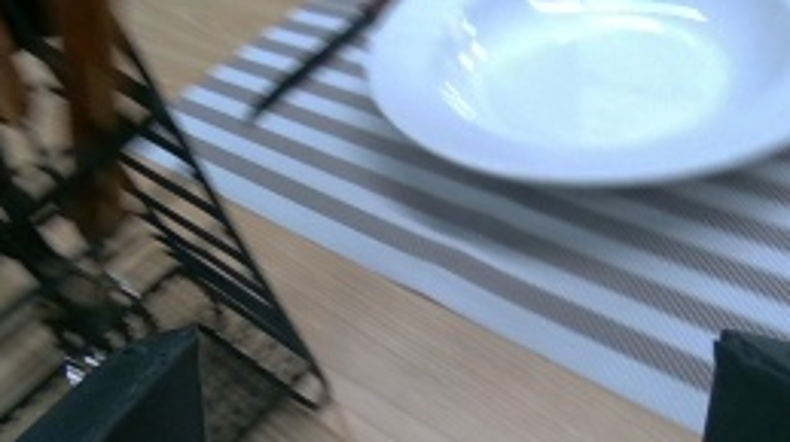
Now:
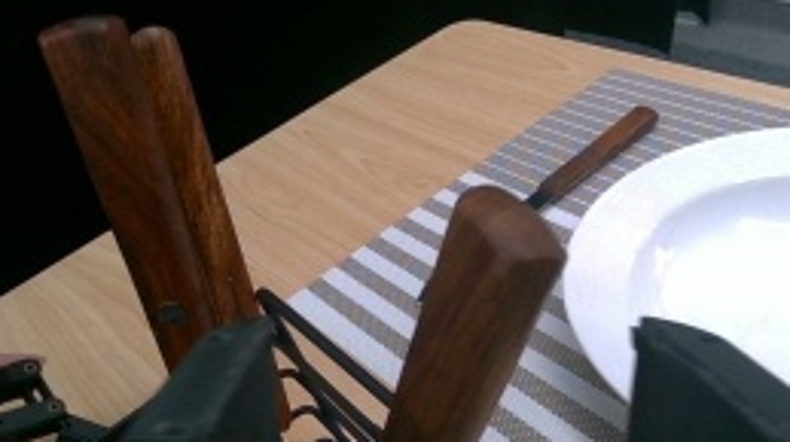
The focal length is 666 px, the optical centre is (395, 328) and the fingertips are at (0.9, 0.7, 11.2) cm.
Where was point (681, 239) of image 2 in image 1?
[478, 24]
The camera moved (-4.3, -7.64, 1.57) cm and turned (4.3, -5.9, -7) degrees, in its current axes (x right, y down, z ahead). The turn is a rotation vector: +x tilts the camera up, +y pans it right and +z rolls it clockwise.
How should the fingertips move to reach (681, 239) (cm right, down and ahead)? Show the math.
Match in image 1: (478, 24)
Lens distortion: small
Without the rotation = (478, 24) rotated by (-4.3, 5.9, 7) degrees = (578, 93)
Shift in y = 93 - 239 = -146 px
Pixels from centre = 93 - 328 = -235 px
Depth = (focal length × move down - pixels from centre × move ahead) / shift = (666 × (-7.64) - (-235) × 1.57) / (-146) = (-5088.24 - (-368.95)) / (-146) = -4719.29 / (-146) = 32.3 cm
Right of the camera ≈ 14.0 cm
Down from the camera ≈ -4.4 cm
Offset = (right, down, depth) - fingertips = (14.0, -4.4, 32.3) - (0.9, 0.7, 11.2) = (13.1, -5.1, 21.1) cm
Would the fingertips close on that exact spot? no
